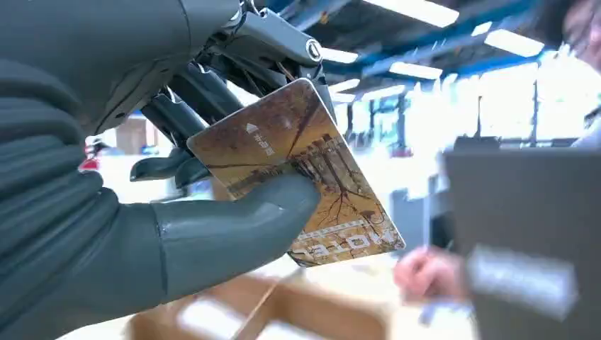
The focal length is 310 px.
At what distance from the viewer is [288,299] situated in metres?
0.239

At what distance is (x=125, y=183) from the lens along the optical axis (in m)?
1.397

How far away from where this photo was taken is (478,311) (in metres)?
0.277

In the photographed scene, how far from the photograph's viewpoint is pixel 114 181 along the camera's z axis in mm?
1392

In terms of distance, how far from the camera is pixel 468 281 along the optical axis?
0.888ft

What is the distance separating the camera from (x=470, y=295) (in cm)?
27.5

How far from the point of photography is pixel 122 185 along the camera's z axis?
4.571ft
